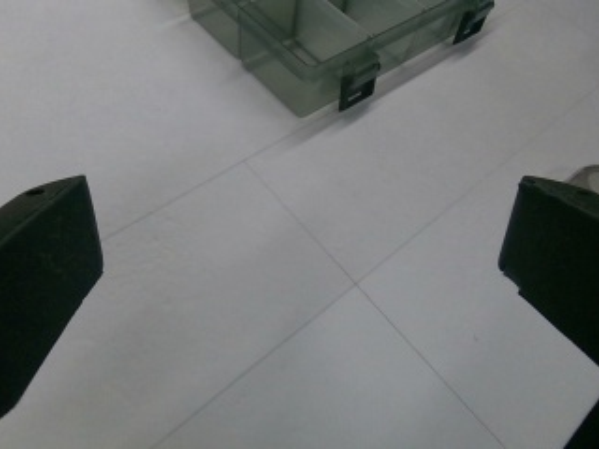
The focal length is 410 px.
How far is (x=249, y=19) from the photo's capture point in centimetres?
22.9

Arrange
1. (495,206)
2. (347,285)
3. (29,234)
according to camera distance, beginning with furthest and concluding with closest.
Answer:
(495,206) > (347,285) > (29,234)

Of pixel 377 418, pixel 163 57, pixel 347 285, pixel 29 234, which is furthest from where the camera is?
pixel 163 57

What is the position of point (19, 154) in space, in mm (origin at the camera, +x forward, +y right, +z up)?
(209, -152, 38)

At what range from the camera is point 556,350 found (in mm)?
200

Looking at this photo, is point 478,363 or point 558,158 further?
point 558,158

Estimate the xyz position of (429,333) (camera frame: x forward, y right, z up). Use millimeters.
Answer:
(195, 61, -51)

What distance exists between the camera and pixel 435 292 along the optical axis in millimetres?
206

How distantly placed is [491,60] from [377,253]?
0.192 metres

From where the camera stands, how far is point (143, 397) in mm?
161

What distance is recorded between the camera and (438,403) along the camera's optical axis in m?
0.180

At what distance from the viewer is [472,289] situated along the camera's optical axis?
21.0 centimetres

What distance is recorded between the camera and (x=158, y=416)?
0.159 metres

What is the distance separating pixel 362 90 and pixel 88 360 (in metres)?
0.205

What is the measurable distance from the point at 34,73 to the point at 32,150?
6.3cm

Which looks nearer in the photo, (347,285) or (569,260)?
(569,260)

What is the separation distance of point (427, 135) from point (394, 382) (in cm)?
15.2

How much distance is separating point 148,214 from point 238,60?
129 mm

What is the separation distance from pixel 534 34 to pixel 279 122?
0.229 meters

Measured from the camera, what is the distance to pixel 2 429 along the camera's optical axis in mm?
147

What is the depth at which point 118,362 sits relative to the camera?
166 mm

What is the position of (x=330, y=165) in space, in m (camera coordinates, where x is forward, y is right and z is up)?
(0.236, 0.017, 0.034)

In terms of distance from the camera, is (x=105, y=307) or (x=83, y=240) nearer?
(x=83, y=240)
